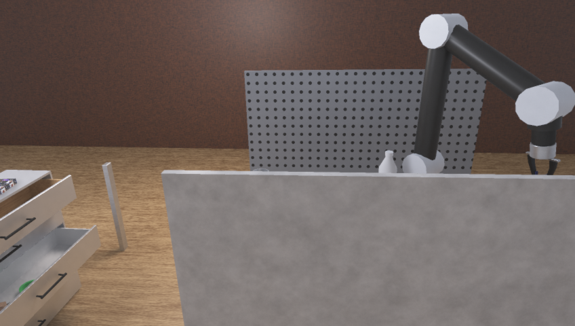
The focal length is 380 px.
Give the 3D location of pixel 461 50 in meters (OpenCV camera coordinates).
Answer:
(0.551, -0.355, 1.212)

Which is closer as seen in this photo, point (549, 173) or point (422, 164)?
point (549, 173)

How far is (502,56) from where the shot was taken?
3.745 ft

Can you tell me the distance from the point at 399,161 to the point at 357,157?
21.2 cm

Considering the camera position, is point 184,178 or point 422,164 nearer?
point 184,178

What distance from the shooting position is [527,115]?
1071 mm

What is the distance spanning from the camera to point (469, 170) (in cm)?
188.5

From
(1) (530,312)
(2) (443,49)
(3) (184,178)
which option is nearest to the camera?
(3) (184,178)

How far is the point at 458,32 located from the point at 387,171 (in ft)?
1.727

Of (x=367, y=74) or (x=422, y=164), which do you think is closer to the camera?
(x=422, y=164)

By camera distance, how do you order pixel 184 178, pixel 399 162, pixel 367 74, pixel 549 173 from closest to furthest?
pixel 184 178, pixel 549 173, pixel 367 74, pixel 399 162

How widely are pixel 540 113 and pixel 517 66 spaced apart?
0.165 meters

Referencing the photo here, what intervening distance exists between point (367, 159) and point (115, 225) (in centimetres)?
172.7

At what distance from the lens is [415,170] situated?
1.451 metres

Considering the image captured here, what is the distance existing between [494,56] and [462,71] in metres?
0.602

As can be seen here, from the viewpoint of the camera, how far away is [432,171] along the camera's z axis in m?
1.441

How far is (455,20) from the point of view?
1.252m

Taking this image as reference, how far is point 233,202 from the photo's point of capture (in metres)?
0.871

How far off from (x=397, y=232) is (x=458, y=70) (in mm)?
1149

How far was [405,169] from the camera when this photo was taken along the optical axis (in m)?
1.488

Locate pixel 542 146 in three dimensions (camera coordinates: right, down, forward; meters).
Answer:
(0.733, -0.048, 1.099)

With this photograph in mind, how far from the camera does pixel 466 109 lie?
1777mm

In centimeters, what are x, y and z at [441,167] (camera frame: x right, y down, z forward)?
(59.0, 1.7, 147.1)
